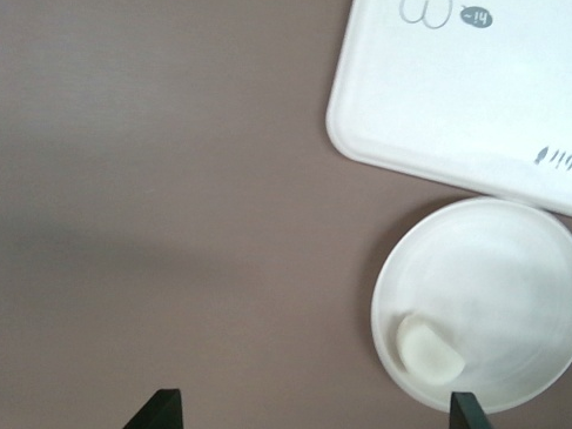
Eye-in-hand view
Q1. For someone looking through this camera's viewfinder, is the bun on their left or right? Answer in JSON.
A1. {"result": "right"}

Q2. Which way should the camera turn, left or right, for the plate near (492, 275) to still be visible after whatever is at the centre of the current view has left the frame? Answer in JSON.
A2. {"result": "right"}

